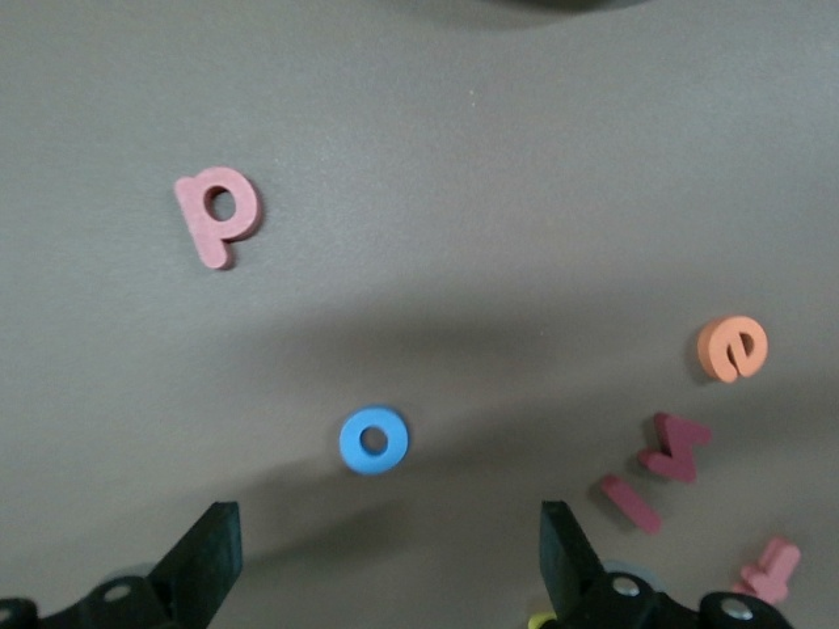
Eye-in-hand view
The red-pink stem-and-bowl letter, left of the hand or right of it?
left
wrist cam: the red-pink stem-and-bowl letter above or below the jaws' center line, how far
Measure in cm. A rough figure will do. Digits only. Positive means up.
10
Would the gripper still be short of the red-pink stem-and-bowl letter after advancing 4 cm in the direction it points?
No.
